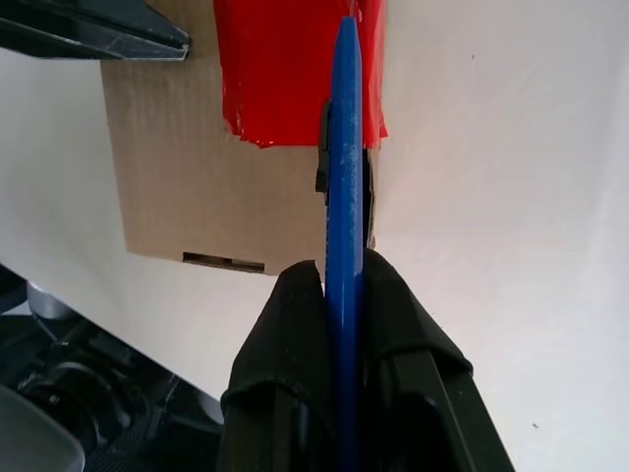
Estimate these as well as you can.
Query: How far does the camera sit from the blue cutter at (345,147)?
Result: 7.9 centimeters
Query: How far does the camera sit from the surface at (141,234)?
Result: 14.5 centimeters
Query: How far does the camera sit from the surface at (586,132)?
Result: 15.8 centimeters
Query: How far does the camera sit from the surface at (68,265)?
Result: 25.9 centimeters
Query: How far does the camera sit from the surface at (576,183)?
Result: 16.4 centimeters
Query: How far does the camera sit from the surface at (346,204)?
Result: 7.5 centimeters
